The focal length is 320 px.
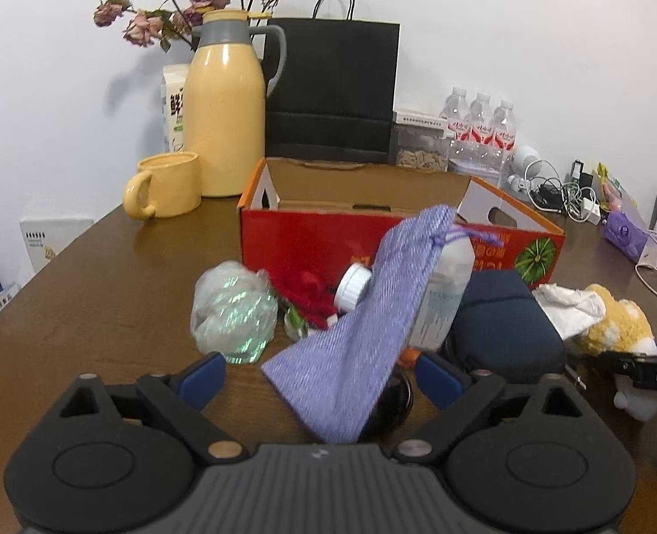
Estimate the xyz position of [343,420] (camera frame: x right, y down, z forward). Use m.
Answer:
(0.007, 0.073, 0.142)

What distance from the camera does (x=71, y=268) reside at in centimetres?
29.6

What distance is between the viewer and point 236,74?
16.32 inches

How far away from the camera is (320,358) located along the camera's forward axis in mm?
199

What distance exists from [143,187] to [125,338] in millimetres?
248

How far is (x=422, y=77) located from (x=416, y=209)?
0.367 metres

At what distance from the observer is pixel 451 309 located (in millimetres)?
212

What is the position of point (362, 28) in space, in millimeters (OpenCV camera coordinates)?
(65, -446, 483)

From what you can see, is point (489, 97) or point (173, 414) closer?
point (173, 414)

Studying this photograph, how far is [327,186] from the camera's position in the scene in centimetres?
46.5

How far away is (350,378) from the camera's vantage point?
155 mm

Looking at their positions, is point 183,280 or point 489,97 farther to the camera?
point 489,97

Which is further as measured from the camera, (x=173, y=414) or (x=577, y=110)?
(x=577, y=110)

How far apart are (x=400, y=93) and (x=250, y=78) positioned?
1.200 feet

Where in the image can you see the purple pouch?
[367,311]

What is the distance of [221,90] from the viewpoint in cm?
41.5

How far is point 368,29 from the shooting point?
18.97 inches

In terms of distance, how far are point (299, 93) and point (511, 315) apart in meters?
0.543
